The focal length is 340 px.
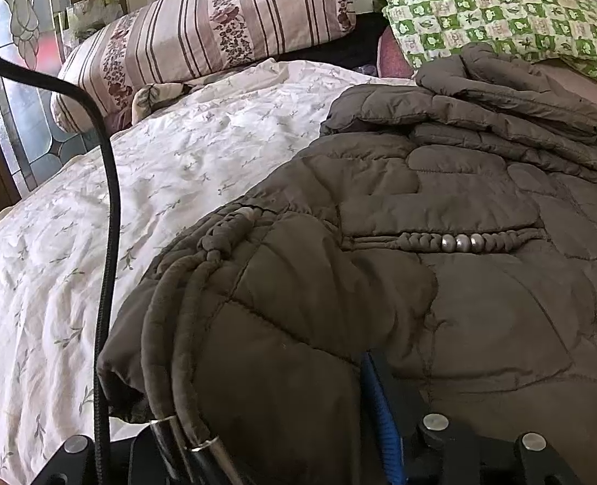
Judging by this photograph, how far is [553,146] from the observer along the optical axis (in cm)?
27.8

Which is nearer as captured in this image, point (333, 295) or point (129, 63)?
point (333, 295)

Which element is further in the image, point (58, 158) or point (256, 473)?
point (58, 158)

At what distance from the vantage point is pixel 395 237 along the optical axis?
0.608ft

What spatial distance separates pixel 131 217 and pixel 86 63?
0.664 m

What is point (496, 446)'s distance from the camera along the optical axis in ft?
0.206

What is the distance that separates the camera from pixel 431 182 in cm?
23.6

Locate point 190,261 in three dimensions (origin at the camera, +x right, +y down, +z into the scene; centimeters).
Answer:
(-3.5, 0.6, 10.6)

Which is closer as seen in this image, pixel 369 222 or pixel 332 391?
pixel 332 391

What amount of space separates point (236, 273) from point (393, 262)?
86 millimetres

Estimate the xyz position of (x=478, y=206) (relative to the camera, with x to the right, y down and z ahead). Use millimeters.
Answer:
(120, -26, 202)

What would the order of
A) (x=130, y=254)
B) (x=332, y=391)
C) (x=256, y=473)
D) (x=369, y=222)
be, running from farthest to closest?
(x=130, y=254) > (x=369, y=222) > (x=332, y=391) > (x=256, y=473)

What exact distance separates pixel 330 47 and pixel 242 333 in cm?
76.1

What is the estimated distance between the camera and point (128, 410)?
0.082m

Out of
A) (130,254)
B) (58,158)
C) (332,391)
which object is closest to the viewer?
(332,391)

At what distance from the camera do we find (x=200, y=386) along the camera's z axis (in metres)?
0.076

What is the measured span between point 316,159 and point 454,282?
0.154 meters

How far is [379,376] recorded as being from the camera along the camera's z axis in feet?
0.305

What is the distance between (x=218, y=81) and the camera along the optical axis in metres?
0.650

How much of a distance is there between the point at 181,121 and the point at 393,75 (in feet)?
1.427

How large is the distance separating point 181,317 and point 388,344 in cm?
8.1

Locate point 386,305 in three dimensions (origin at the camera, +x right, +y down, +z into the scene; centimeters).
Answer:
(3.8, 2.7, 13.9)

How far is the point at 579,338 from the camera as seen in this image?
112mm
